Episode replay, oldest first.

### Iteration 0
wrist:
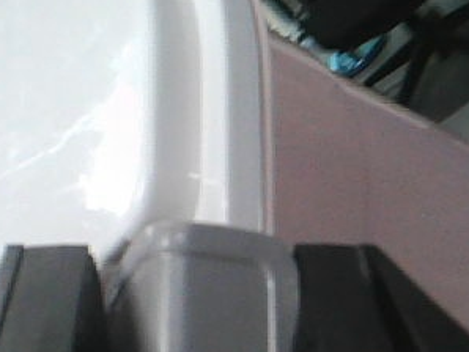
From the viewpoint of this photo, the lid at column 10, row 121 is 0.196 m away.
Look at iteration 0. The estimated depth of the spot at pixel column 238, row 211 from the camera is 0.144 m.

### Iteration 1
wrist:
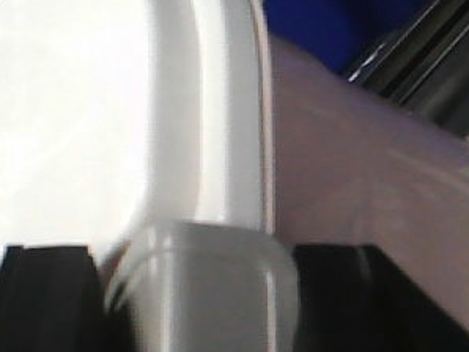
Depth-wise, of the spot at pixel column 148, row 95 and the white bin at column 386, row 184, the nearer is the spot at pixel column 148, row 95.
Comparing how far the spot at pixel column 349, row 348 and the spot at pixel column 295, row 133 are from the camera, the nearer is the spot at pixel column 349, row 348.
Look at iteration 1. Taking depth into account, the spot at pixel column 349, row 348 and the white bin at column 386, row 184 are 0.102 m apart.
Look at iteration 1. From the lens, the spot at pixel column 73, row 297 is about 0.099 m away.
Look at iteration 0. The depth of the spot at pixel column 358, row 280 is 0.101 m.
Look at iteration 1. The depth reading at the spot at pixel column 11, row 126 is 0.181 m.
